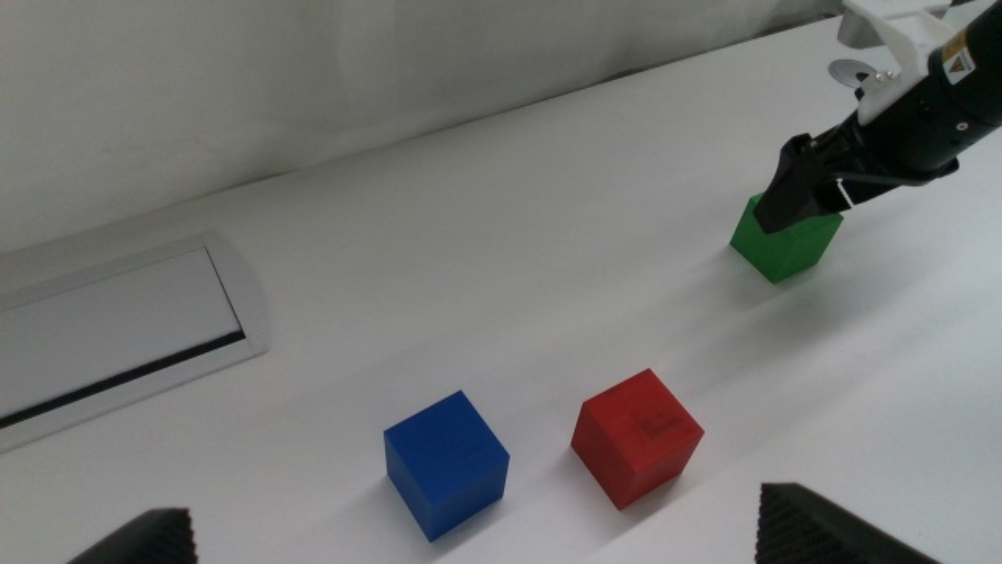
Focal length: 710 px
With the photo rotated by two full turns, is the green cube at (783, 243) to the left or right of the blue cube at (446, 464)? Right
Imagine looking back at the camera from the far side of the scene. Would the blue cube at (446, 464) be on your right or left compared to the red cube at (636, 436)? Right
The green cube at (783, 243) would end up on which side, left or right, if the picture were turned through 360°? Right
